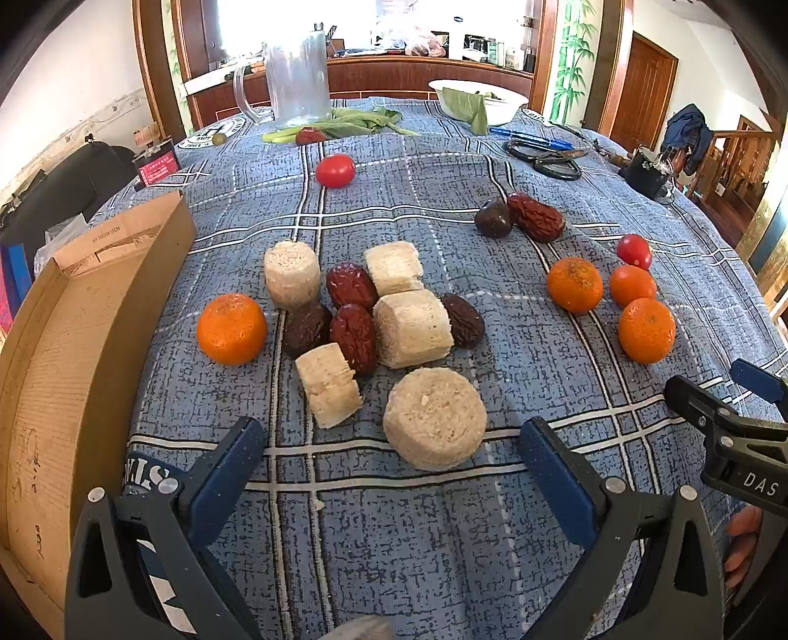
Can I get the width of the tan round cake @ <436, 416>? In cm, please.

3.1 cm

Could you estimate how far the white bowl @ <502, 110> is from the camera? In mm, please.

308 mm

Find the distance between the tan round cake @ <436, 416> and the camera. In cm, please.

8.6 cm

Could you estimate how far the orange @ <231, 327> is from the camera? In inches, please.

4.4 in

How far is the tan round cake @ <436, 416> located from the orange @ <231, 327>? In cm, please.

8.7 cm

